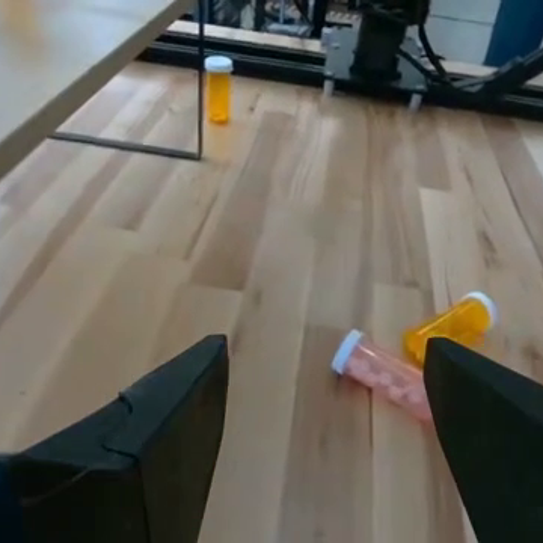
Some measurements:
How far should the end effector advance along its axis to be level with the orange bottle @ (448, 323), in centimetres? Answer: ~18.9 cm
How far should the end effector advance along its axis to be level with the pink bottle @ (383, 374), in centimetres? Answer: ~14.6 cm
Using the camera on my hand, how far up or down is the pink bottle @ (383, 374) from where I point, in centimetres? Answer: Down 9.3 cm
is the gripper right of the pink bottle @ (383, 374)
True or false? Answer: False
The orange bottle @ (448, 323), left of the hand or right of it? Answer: Right
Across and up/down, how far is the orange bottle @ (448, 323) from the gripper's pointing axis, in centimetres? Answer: Right 9.0 cm, down 8.1 cm
